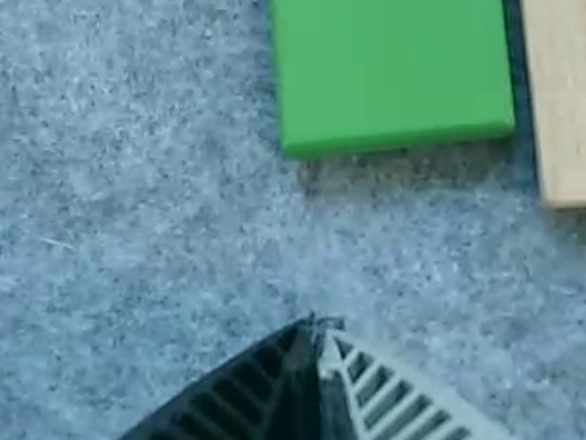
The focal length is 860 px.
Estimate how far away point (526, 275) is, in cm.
12.8
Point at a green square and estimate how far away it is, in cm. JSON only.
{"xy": [385, 6], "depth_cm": 12.4}
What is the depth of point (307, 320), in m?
0.129
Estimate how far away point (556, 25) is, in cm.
12.2
